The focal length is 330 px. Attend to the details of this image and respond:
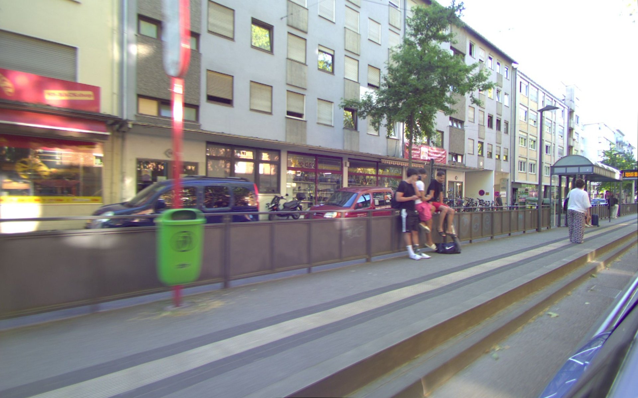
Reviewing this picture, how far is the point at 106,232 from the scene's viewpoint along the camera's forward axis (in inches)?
134

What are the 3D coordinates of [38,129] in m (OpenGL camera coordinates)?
(-7.58, 1.73, -9.04)

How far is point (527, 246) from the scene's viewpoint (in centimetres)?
781

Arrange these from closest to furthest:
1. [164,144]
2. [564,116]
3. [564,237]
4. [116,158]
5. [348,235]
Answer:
1. [348,235]
2. [564,237]
3. [116,158]
4. [164,144]
5. [564,116]

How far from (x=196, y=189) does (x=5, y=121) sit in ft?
17.8

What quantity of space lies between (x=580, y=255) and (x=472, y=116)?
2504 cm

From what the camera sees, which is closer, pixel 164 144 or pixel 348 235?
pixel 348 235

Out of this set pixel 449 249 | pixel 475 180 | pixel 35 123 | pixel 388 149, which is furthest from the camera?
pixel 475 180

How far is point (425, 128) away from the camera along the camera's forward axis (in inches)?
652

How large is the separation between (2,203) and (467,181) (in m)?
34.9

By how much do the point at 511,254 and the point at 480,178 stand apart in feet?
96.7

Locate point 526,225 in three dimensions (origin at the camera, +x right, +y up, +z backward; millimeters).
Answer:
(7462, -1017, -11601)

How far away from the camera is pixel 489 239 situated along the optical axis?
30.8 feet

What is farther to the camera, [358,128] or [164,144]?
[358,128]

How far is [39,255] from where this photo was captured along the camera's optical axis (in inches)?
120

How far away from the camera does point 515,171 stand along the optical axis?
34765 mm

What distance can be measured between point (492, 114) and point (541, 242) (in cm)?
2753

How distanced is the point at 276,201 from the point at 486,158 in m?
23.8

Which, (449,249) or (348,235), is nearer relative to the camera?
(348,235)

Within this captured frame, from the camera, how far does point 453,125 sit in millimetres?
26266

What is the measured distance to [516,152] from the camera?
114 feet

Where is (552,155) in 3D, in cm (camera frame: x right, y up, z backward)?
(3143, 505, -4367)

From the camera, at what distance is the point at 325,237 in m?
5.38
